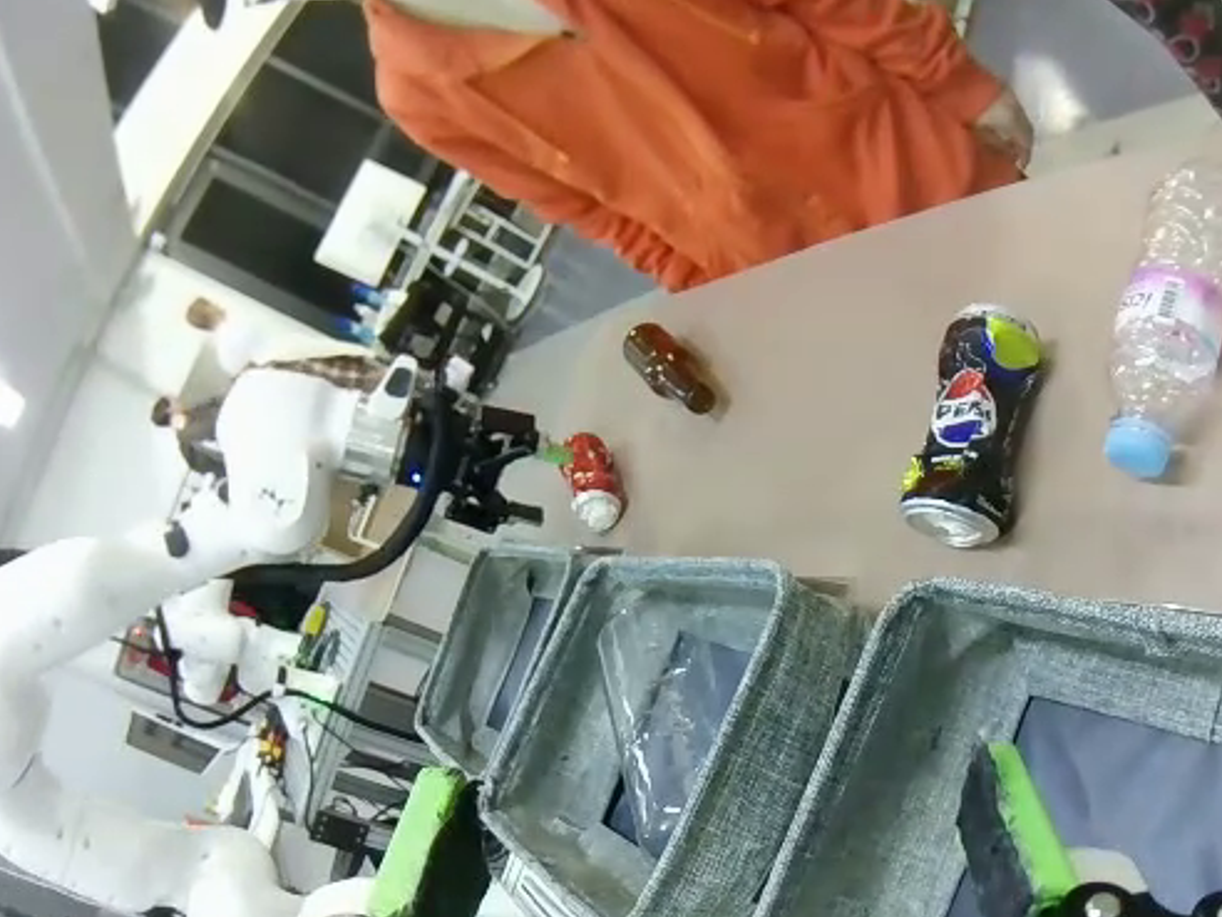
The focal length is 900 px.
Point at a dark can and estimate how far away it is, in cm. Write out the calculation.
Position in the image: (987, 369)
Edges: (950, 546), (996, 307)
Span in the image = sqrt((996 - 950)**2 + (546 - 307)**2) = 243 px
Real span ~ 13.7 cm
Distance from the camera = focal length * real span / span in the image = 900 * 13.7 / 243 = 50.7 cm
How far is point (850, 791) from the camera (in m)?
0.407
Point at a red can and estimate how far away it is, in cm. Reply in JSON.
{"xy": [589, 468], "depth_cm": 92.1}
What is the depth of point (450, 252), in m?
5.205
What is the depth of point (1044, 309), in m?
0.510
